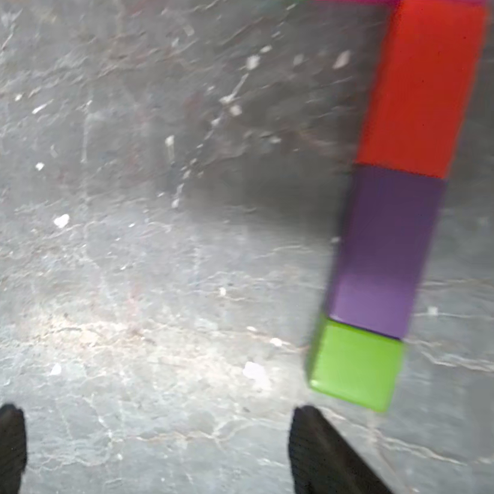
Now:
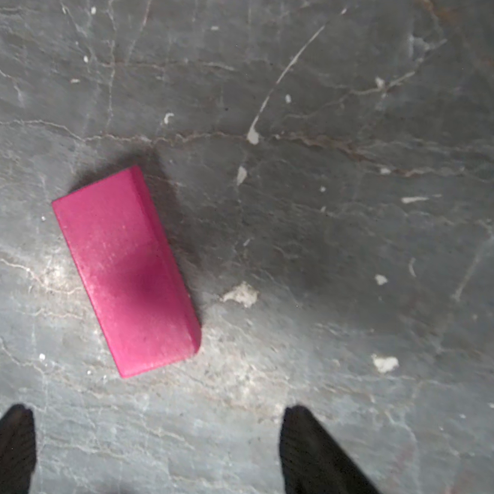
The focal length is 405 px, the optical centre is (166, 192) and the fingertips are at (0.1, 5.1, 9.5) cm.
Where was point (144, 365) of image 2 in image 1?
out of view
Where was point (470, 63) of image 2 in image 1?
[38, 18]
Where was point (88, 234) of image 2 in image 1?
out of view
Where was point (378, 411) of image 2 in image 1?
[69, 255]
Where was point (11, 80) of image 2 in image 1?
out of view
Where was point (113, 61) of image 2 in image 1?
out of view
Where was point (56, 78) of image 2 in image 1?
out of view
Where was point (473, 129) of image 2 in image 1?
[54, 55]
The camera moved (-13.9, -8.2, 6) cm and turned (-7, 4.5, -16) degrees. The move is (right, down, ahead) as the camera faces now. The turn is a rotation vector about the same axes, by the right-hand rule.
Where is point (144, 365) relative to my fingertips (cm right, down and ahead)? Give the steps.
Match in image 1: out of view, so can't triangulate
Depth ≈ 13.2 cm
Right of the camera ≈ -0.7 cm
Down from the camera ≈ 5.3 cm
Offset = (right, down, depth) - fingertips = (-0.7, 5.3, 13.2) - (0.1, 5.1, 9.5) = (-0.8, 0.2, 3.7) cm
If I closed now, would that point be between the fingertips? no
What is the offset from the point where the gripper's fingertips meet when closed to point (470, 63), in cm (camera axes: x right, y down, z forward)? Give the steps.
Match in image 1: (38, 18)
Lens distortion: small
With the camera's turn undone = (38, 18) rotated by (7, -4.5, 16) degrees = (58, -86)
Parallax in x = 58 - 470 = -412 px
Pixels from centre = 58 - 166 = -108 px
Depth = (focal length * move right - pixels from centre * move ahead) / parallax = (405 * (-13.9) - (-108) * 6) / (-412) = (-5629.5 - (-648)) / (-412) = -4981.5 / (-412) = 12.1 cm
Right of the camera ≈ 9.2 cm
Down from the camera ≈ -3.6 cm
Offset = (right, down, depth) - fingertips = (9.2, -3.6, 12.1) - (0.1, 5.1, 9.5) = (9.1, -8.7, 2.6) cm
If I closed now, would that point be between the fingertips? no
